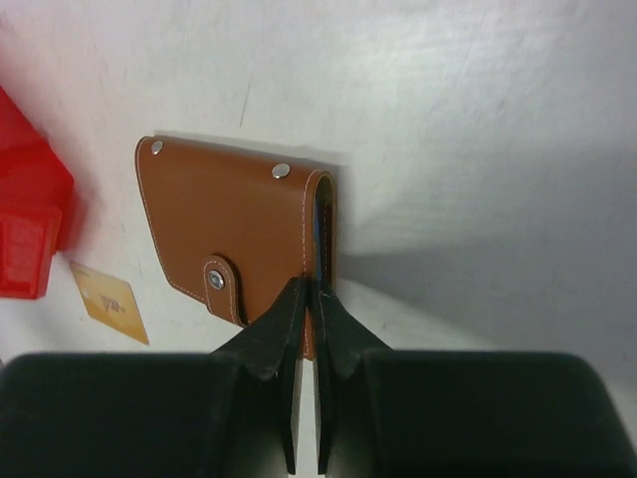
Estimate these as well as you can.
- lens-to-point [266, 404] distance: 0.048 metres.
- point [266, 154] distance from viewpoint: 0.155 metres.
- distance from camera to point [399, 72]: 0.114 metres.
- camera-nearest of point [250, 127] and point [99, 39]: Point [250, 127].
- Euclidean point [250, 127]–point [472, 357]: 0.137 metres.
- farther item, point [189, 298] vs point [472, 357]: Point [189, 298].
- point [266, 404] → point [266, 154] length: 0.120 metres.
